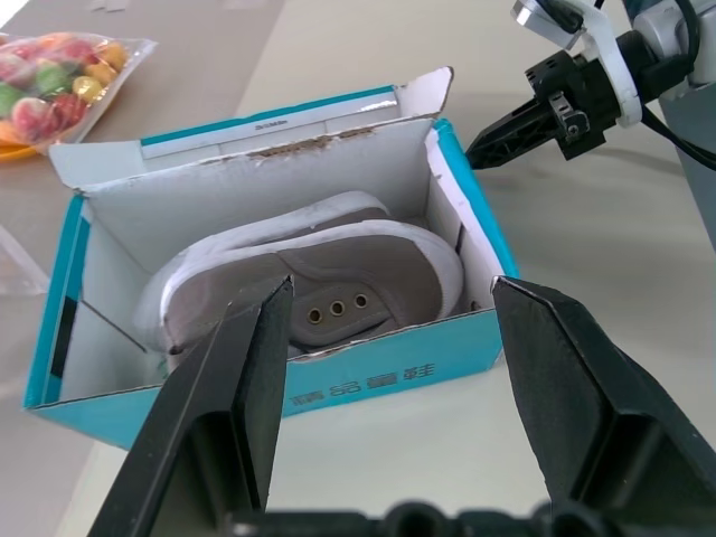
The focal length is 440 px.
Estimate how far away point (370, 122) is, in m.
0.29
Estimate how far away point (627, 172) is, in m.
0.31
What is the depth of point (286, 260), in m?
0.22
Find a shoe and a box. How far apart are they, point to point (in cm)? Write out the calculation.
Shoe: at (371, 279), depth ≈ 23.2 cm
Box: at (154, 195), depth ≈ 24.5 cm
Offset across the image ≈ 13.0 cm
Depth offset = 24.5 - 23.2 = 1.3 cm
Straight-line distance = √(offset across the image² + depth offset²) = √(13.0² + 1.3²) = 13.1 cm
